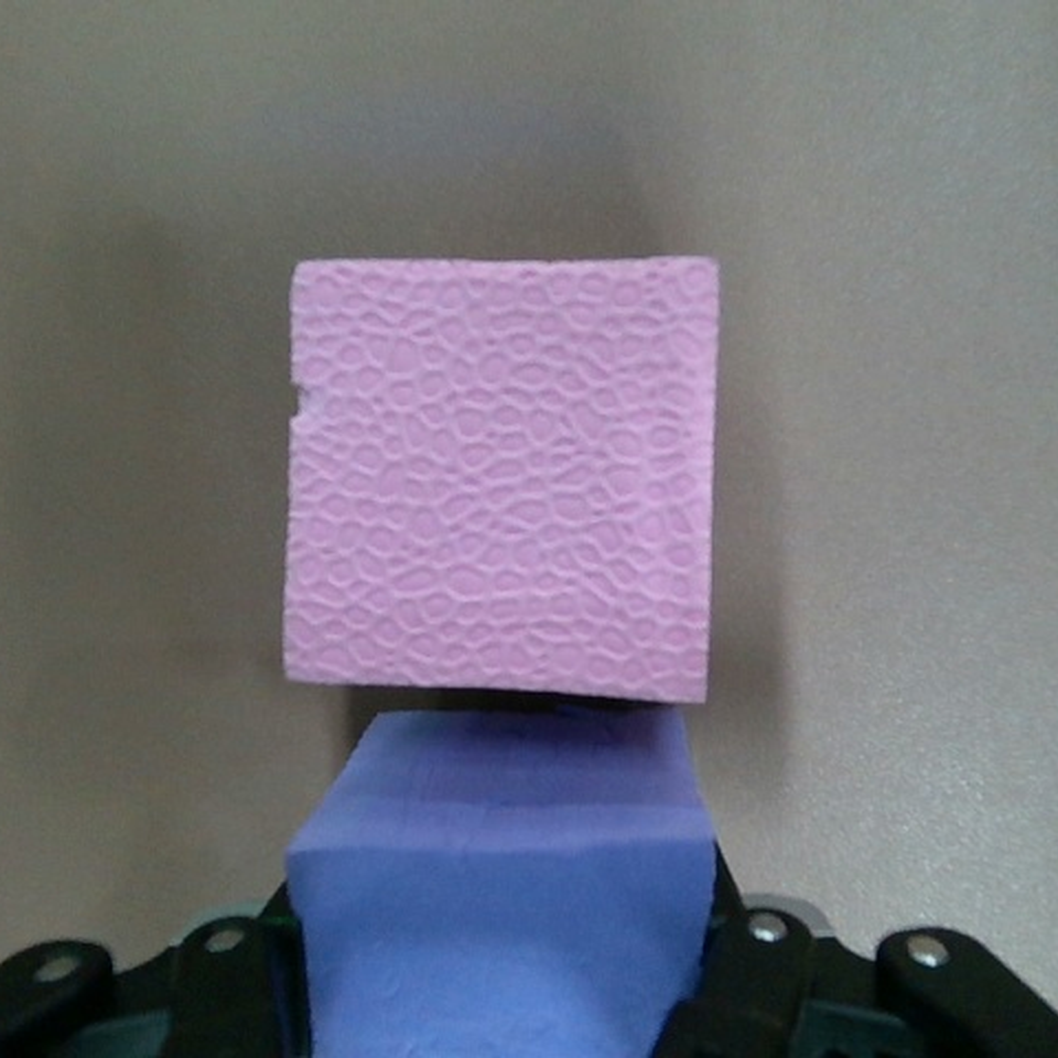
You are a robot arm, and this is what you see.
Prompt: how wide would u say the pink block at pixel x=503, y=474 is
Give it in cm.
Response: 6.0

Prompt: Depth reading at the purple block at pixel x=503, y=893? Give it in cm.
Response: 11.8

